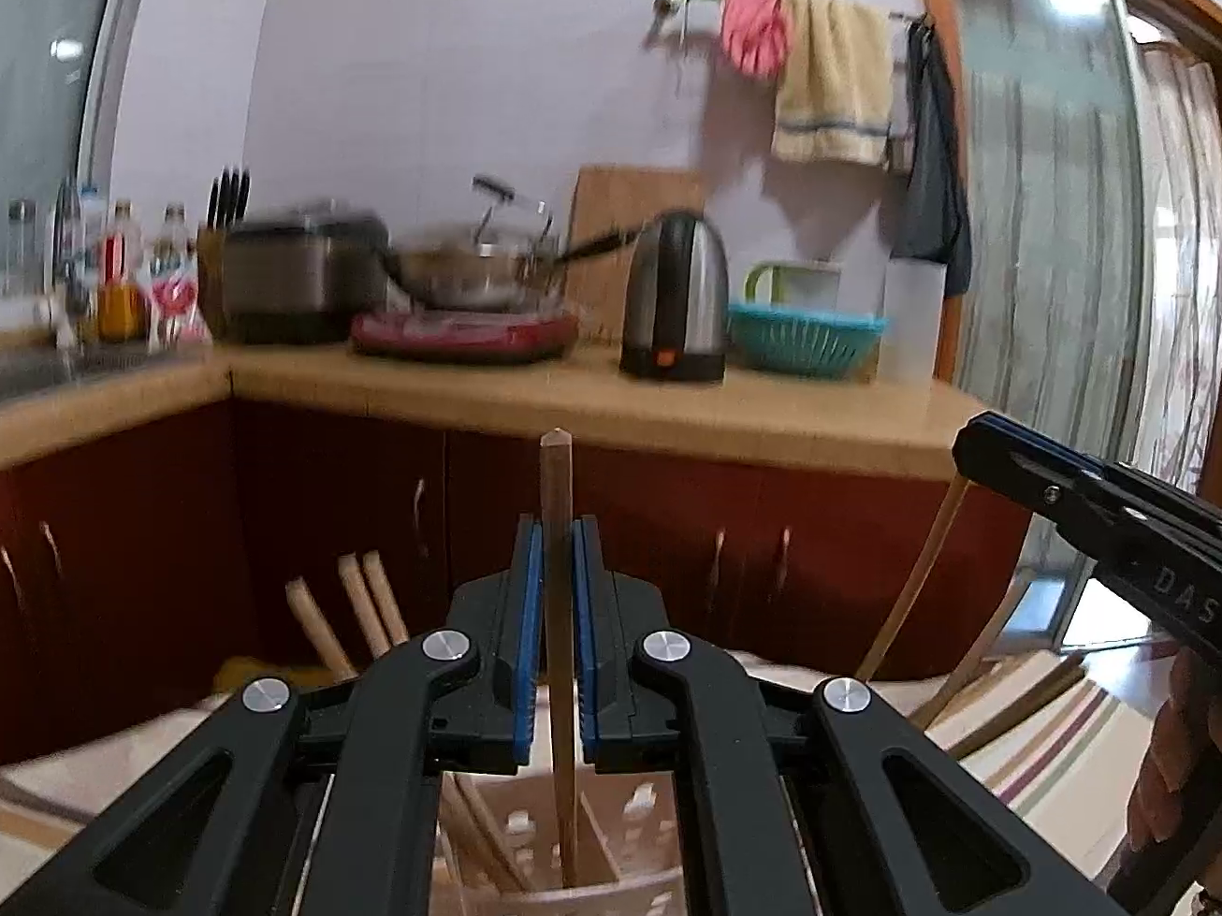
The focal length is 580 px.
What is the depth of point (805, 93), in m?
0.899
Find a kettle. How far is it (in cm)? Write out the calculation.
Position in the image: (679, 270)
Opposite edges: (672, 379), (680, 210)
Size in the image = sqrt((680 - 672)^2 + (379 - 210)^2) = 169 px
Actual size: about 21.7 cm
Distance from the camera = focal length * actual size / size in the image = 580 * 21.7 / 169 = 74.5 cm
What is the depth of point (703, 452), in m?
0.579
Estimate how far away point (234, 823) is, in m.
0.042
